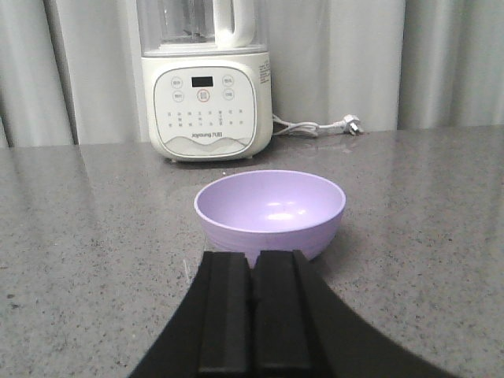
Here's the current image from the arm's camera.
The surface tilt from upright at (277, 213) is 55 degrees.
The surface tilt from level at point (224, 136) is 87 degrees.
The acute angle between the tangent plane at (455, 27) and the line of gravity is 1 degree.
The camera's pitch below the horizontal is 22 degrees.
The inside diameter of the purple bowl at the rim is 12.9 cm.
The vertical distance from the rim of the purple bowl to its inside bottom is 4.4 cm.
